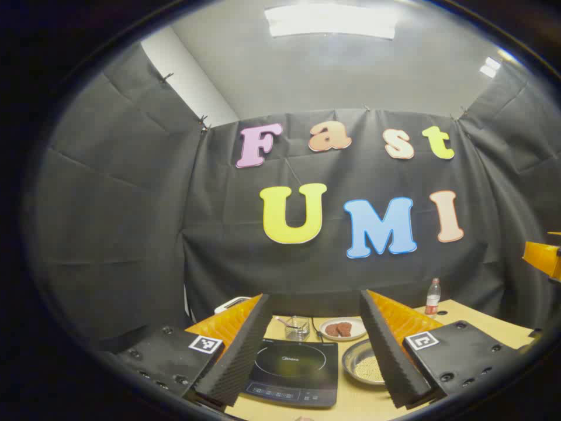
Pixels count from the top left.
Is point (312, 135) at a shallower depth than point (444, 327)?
No

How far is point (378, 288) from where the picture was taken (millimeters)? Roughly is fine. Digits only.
741

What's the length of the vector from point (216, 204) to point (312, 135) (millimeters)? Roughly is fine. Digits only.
774

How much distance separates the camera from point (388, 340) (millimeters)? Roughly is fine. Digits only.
61

